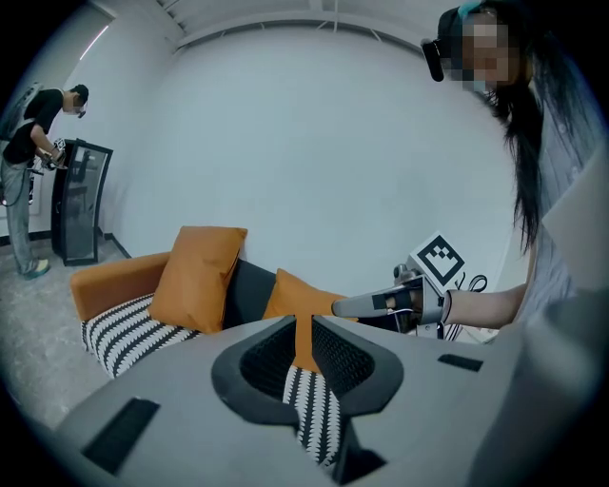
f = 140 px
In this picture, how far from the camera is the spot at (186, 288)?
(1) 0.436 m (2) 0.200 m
(1) 0.436 m
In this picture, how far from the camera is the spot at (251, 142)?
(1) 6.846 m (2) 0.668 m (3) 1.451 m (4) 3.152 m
(2) 0.668 m
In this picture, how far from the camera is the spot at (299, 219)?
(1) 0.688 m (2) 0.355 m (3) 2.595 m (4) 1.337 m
(1) 0.688 m
